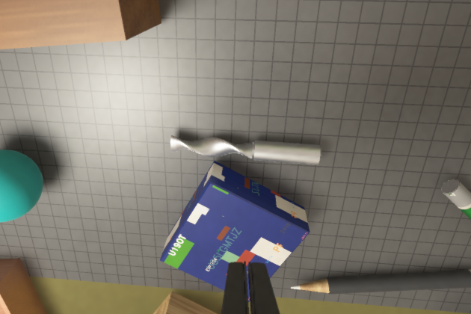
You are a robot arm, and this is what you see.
From the hand's current position, the ball is to the left.
Lining the jaws up with the drill bit requires a translation of 0.7 cm to the right and 1.1 cm up.
The forward distance from the fingertips along the approach axis to the box near (233, 227) is 6.2 cm.
Looking down the gripper's axis, the fingertips are behind the marker by 7.1 cm.
Before approaching the block near (23, 6), the arm must first move 8.3 cm to the left and 8.8 cm up.
